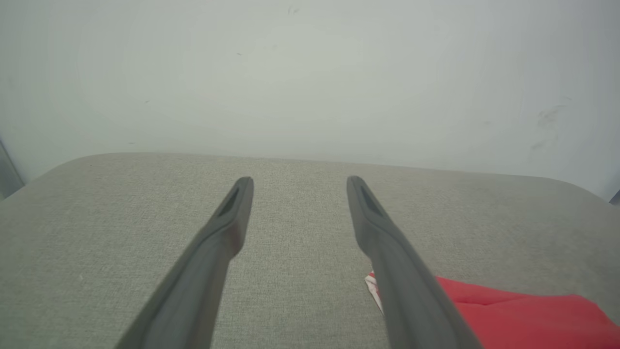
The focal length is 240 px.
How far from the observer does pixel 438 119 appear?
2.016 feet

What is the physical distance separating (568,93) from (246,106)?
0.850 metres

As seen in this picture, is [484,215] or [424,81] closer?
[484,215]

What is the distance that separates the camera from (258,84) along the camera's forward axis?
1.766ft

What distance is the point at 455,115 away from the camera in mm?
613

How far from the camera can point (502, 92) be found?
59.2cm

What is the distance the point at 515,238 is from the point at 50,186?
65.0cm

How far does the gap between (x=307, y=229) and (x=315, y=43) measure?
1.313 feet

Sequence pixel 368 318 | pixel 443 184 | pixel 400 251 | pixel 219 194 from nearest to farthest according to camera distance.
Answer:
pixel 400 251 < pixel 368 318 < pixel 219 194 < pixel 443 184

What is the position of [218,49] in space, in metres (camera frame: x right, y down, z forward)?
(-0.190, -0.243, 0.498)

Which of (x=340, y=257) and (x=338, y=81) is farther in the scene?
(x=338, y=81)

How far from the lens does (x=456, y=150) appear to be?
0.666 meters

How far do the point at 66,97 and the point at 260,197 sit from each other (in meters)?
0.551

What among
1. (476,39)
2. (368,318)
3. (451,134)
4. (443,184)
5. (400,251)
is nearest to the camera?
(400,251)

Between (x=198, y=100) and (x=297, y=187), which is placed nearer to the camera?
(x=297, y=187)

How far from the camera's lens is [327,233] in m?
0.285

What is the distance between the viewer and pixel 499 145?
0.669 meters

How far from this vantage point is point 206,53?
50.0 cm

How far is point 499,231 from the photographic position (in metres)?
0.322

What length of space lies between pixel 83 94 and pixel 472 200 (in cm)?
81.8

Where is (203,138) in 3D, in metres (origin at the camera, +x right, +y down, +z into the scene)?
(-0.261, -0.066, 0.591)

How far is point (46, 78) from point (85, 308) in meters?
0.587

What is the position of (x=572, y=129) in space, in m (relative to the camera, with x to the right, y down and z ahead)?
(0.776, -0.103, 0.663)
